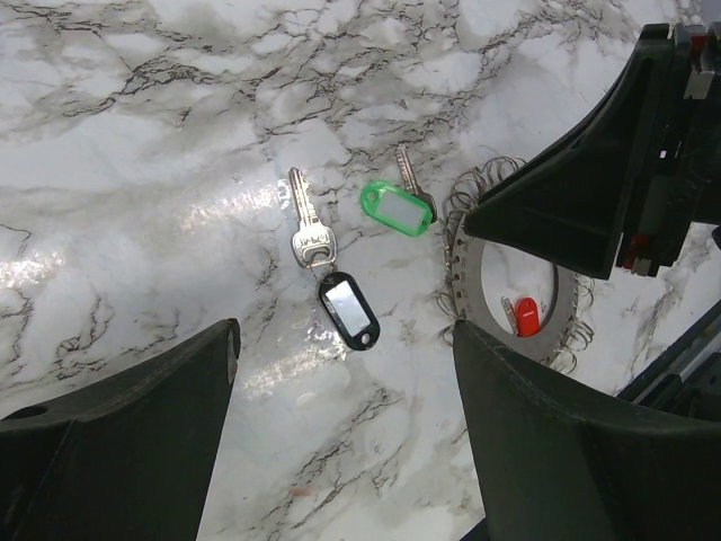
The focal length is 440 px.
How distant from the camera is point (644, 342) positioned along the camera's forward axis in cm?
41.4

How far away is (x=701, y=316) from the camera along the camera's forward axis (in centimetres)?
48.0

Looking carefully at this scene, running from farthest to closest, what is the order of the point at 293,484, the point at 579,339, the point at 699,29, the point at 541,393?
the point at 579,339
the point at 293,484
the point at 699,29
the point at 541,393

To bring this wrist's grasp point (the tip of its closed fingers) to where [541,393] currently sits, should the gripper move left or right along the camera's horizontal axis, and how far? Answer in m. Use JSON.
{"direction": "right", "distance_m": 0.041}

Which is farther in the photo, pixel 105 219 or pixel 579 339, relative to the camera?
pixel 579 339

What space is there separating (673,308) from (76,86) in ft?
1.714

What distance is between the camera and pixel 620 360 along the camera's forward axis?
390 mm

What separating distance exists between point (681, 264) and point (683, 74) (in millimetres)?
380

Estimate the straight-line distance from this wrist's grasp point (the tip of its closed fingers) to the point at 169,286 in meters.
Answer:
0.097

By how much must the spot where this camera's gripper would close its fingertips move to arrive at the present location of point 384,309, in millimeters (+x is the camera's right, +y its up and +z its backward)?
(19, -1, -111)

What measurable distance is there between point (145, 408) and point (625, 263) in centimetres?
20.8

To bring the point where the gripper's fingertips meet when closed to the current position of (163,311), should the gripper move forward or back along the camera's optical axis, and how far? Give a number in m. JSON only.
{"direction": "forward", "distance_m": 0.049}

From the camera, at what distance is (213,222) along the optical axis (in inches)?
8.31

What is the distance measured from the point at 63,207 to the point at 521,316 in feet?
0.915

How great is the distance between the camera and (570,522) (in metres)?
0.069

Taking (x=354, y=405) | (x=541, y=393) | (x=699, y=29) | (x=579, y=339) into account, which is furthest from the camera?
(x=579, y=339)

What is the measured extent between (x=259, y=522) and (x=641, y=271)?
8.58 inches

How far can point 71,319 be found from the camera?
17.9 centimetres

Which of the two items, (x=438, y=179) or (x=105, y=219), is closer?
(x=105, y=219)

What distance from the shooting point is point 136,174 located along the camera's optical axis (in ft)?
0.637

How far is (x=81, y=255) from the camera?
182 mm

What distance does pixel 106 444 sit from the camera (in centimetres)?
7.3

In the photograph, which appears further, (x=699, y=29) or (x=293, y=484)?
(x=293, y=484)

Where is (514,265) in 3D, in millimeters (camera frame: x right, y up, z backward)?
(110, 8, -322)

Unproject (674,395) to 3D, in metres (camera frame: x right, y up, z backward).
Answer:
(0.312, -0.120, -0.439)

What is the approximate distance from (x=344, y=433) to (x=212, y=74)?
197 millimetres

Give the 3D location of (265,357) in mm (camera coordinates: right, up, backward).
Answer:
(-49, -41, -221)
